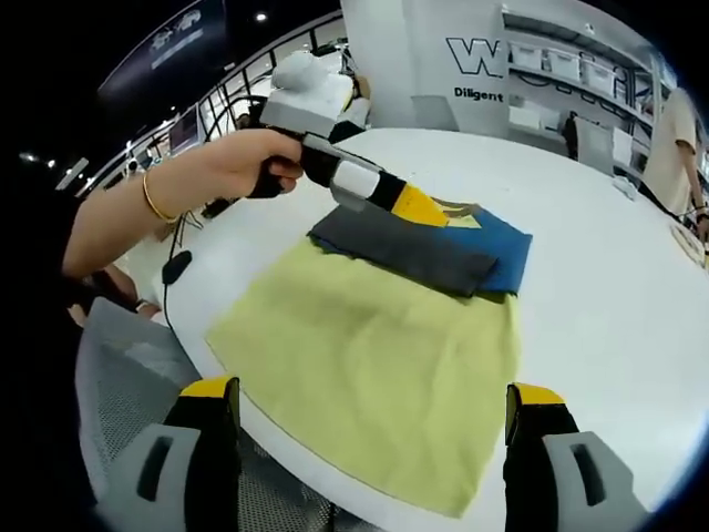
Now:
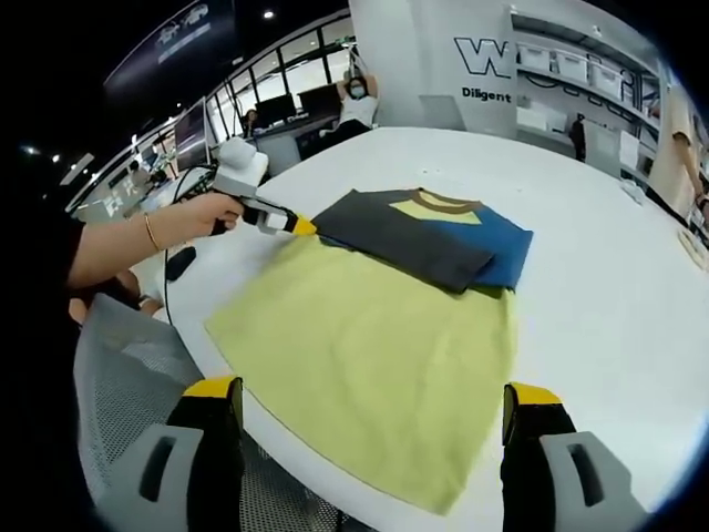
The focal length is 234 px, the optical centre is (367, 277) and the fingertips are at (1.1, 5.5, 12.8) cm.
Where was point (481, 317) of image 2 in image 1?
[486, 322]
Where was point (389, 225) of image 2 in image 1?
[390, 231]
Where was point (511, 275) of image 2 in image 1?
[513, 280]
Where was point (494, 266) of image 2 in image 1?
[497, 271]
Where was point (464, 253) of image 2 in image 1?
[467, 258]
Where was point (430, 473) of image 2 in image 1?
[439, 476]
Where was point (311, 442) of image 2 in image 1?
[315, 448]
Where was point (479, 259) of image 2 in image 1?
[482, 265]
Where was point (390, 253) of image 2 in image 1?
[393, 259]
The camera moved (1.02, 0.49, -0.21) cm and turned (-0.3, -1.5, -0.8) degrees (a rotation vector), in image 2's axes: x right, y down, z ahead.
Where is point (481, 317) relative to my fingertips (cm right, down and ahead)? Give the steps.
In image 1: (486, 322)
Lens distortion: too large to triangulate
Depth by eye ≈ 22.7 cm
Right of the camera ≈ 12.2 cm
Down from the camera ≈ 4.3 cm
From the fingertips = (right, down, depth) - fingertips = (12.2, 4.3, 22.7) - (1.1, 5.5, 12.8) = (11.1, -1.2, 9.9) cm
If I closed now, would that point be between the fingertips? no
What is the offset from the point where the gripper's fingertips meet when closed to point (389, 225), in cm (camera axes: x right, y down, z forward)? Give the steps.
In image 1: (390, 231)
Lens distortion: small
Without the rotation = (390, 231) rotated by (0.3, 1.5, 0.8) degrees = (397, 230)
Shift in x = 397 - 389 = 8 px, too small to triangulate
Depth by eye ≈ 35.6 cm
Right of the camera = (x - centre x) × depth / focal length = (389 - 367) × 35.6 / 234 = 3.3 cm
Down from the camera = (y - centre y) × depth / focal length = (225 - 277) × 35.6 / 234 = -7.9 cm
From the fingertips = (right, down, depth) - fingertips = (3.3, -7.9, 35.6) - (1.1, 5.5, 12.8) = (2.2, -13.4, 22.8) cm
If I closed now, would that point be between the fingertips? no
